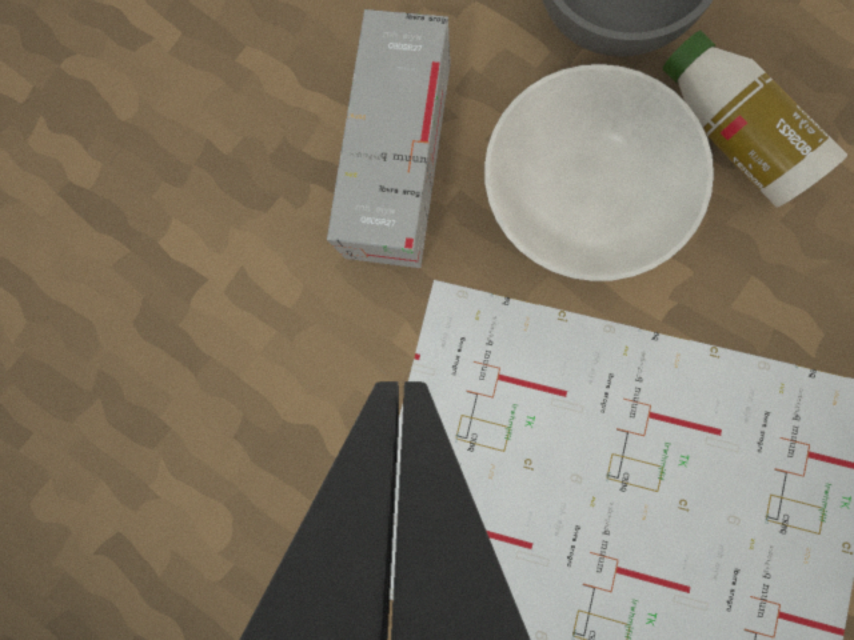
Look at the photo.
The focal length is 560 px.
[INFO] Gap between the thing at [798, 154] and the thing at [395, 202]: 141 millimeters
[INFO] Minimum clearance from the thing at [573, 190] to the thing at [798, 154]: 17 millimeters
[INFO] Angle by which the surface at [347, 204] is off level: 0°
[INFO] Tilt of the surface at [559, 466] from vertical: 90°
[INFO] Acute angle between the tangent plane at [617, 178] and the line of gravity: 89°
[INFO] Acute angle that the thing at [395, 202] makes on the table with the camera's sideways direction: 82°
